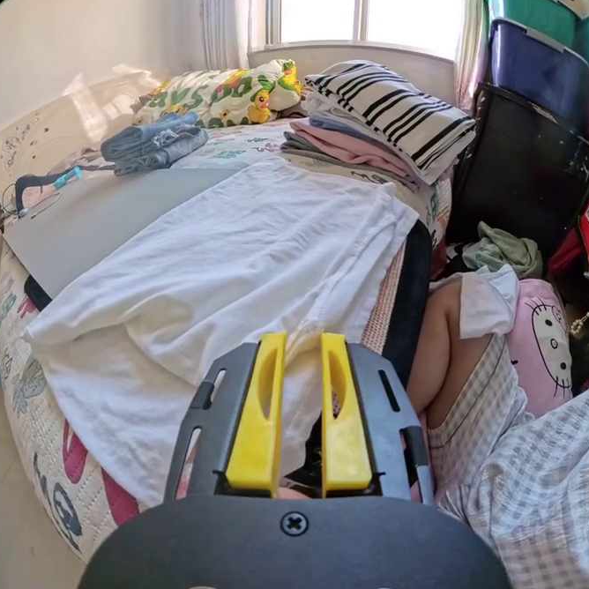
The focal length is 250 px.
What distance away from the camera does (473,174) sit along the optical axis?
1.04 meters

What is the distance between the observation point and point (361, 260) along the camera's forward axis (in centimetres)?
32.8

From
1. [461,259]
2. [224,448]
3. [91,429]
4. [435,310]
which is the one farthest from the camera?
[461,259]

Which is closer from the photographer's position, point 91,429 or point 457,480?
point 91,429

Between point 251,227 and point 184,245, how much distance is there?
108mm

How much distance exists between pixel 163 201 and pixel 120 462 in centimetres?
55.0

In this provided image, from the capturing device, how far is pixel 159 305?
9.38 inches

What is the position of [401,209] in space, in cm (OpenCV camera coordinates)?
(21.8, -18.0, 47.1)

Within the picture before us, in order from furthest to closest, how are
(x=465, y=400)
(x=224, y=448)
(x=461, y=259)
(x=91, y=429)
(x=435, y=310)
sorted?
(x=461, y=259), (x=435, y=310), (x=465, y=400), (x=91, y=429), (x=224, y=448)

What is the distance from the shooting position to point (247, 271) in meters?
0.29

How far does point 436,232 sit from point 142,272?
1038 millimetres

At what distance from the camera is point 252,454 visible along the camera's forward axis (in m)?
0.06

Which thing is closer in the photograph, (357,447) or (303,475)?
(357,447)

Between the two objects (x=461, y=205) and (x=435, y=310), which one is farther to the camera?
(x=461, y=205)

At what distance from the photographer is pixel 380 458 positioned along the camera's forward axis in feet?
0.19

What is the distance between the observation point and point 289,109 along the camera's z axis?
163.6 centimetres

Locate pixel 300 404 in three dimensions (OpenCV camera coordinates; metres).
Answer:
(0.005, 0.091, 0.193)

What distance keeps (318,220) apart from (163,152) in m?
0.78

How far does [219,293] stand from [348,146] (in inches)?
26.48

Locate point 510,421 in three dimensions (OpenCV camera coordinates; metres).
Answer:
(0.506, 0.277, 0.387)

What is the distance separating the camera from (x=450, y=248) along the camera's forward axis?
1153 millimetres

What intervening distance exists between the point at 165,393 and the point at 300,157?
0.79 m

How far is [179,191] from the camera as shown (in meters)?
0.56
